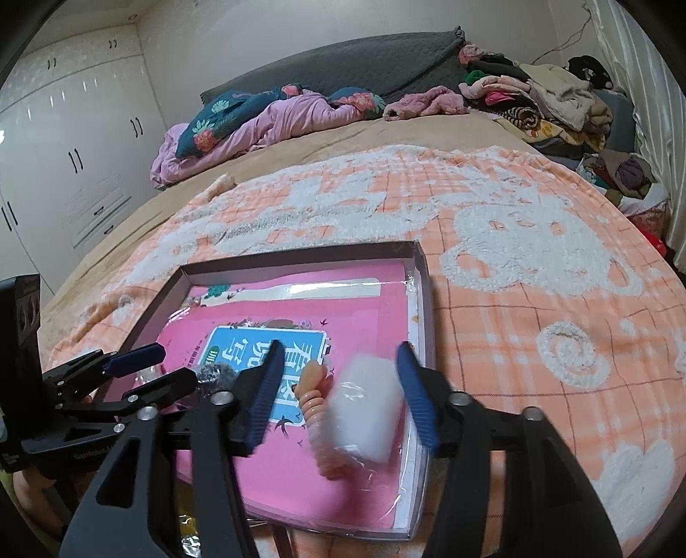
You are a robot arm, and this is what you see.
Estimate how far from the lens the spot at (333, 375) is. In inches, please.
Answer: ~7 in
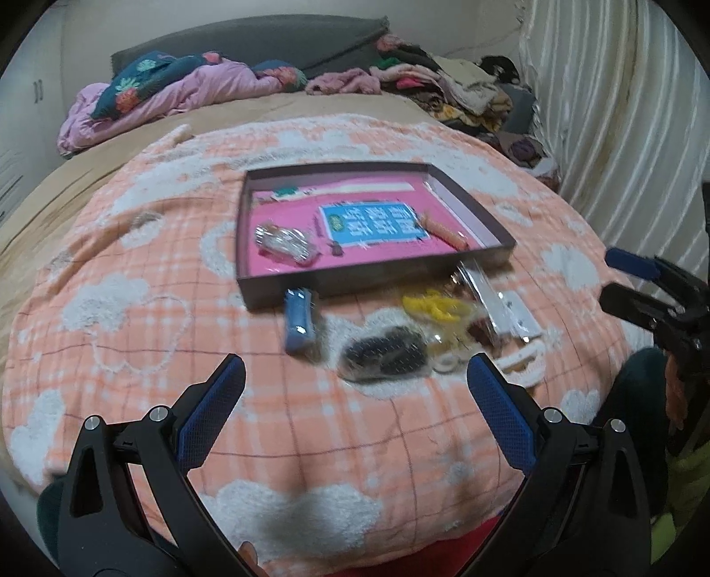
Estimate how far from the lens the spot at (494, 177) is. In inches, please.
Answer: ~21 in
